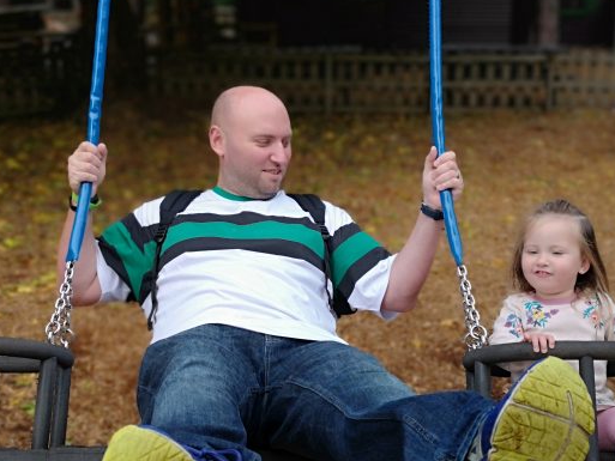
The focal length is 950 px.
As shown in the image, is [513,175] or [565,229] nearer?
[565,229]

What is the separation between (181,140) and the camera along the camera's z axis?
10.8m

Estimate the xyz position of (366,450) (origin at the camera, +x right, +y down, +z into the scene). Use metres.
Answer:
(0.14, 0.53, 2.25)

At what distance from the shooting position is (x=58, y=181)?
907cm

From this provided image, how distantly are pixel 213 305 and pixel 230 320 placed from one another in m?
0.07

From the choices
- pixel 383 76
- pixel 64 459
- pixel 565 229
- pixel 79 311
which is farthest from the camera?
pixel 383 76

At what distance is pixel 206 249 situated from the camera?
267 centimetres

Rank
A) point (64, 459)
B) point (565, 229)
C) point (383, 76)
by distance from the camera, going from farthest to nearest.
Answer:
point (383, 76) > point (565, 229) > point (64, 459)

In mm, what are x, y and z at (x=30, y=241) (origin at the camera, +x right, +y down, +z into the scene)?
(-2036, 81, 7070)

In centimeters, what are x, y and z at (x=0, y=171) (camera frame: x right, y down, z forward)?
(-298, -57, 937)

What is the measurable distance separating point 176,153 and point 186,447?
330 inches

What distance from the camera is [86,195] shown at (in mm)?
2561

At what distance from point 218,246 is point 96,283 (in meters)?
0.38

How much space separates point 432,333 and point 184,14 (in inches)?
650

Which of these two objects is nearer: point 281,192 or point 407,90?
point 281,192

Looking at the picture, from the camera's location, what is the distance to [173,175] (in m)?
9.33

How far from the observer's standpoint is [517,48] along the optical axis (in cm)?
1390

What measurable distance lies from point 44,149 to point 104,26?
7951mm

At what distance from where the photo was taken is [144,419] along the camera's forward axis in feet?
8.03

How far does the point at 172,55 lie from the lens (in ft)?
42.4

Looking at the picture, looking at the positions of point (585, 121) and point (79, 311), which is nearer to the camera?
point (79, 311)

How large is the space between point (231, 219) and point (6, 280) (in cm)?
376

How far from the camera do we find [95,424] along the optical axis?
4200mm
